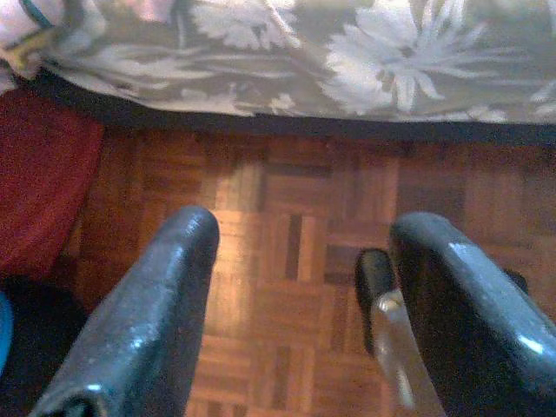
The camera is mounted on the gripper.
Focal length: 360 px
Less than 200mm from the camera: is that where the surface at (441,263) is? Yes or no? yes
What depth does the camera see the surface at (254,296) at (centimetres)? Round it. 71
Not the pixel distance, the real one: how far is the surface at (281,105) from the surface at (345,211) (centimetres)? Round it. 31
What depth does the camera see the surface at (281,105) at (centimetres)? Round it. 45
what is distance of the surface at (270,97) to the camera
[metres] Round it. 0.44
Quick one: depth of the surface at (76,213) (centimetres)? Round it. 71
